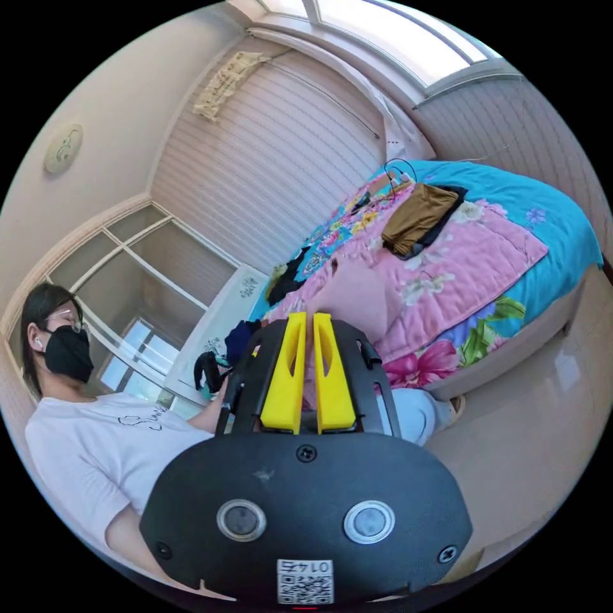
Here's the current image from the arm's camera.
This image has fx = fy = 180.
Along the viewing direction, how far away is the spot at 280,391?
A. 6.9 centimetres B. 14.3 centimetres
A.
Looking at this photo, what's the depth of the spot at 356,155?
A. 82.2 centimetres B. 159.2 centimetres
B.
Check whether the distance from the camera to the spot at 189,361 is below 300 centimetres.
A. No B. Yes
B.
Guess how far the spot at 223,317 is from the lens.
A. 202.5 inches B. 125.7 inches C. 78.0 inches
C.
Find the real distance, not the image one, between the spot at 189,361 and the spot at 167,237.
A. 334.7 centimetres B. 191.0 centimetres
B.
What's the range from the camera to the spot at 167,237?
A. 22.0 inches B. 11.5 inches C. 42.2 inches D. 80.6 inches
D.
